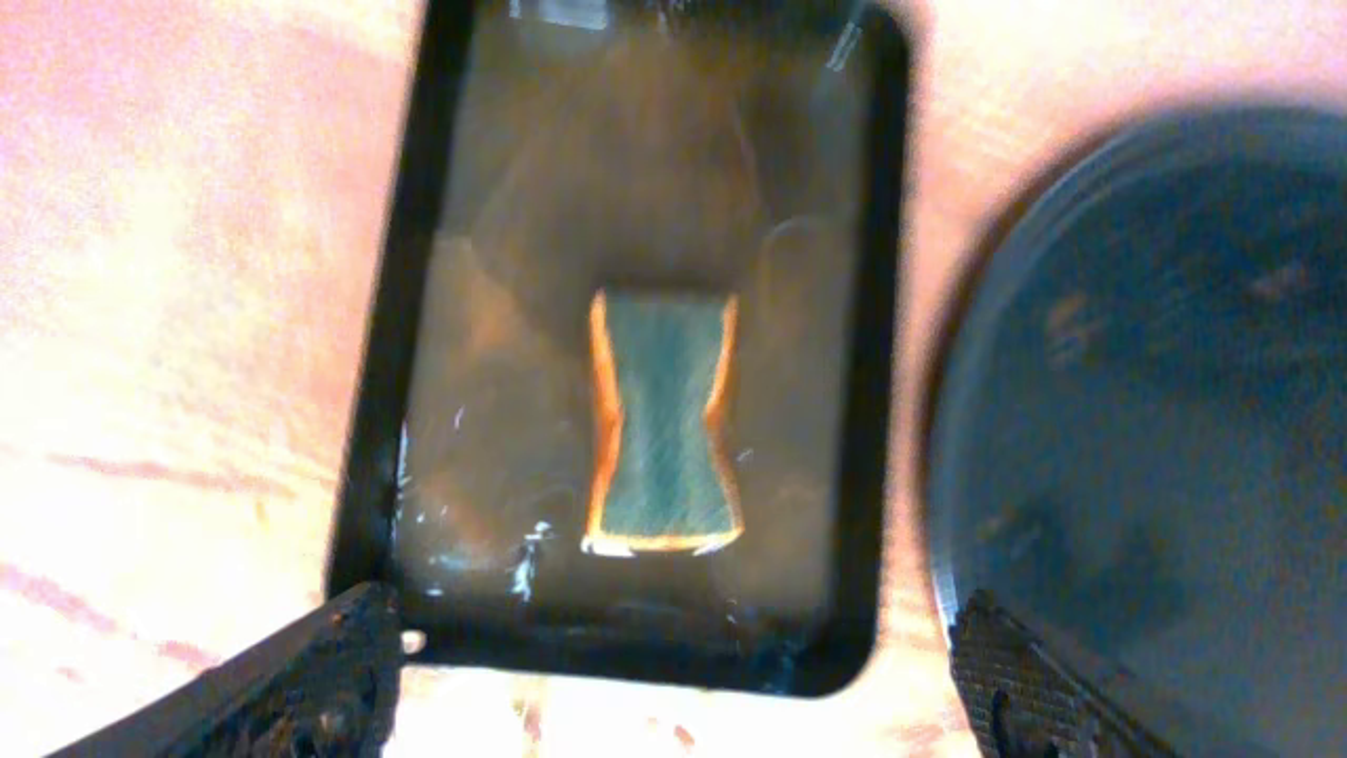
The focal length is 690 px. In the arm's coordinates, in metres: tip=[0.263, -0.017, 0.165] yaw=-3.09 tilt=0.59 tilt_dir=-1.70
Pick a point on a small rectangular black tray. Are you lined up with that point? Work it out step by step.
Small rectangular black tray: at (863, 340)
Where the gripper would land: (626, 527)
Error right in the picture ≈ 0.097 m
Error up in the picture ≈ 0.073 m
Picture right, in the arm's axes = (cos(yaw), sin(yaw)) = (cos(-3.09), sin(-3.09)) = (-0.999, -0.052)
Picture up, in the arm's axes = (-sin(yaw), cos(yaw)) = (0.052, -0.999)
Move = error right × picture right + error up × picture up = 0.097 × (-0.999, -0.052) + 0.073 × (0.052, -0.999) = (-0.093, -0.078) m
Goal = tip + move = (0.263, -0.017) + (-0.093, -0.078) = (0.170, -0.095) m
Length of the move = √((-0.093)² + (-0.078)²) = 0.121 m
Lined up (within 0.02 m)? 0.121 ≥ 0.02, so no
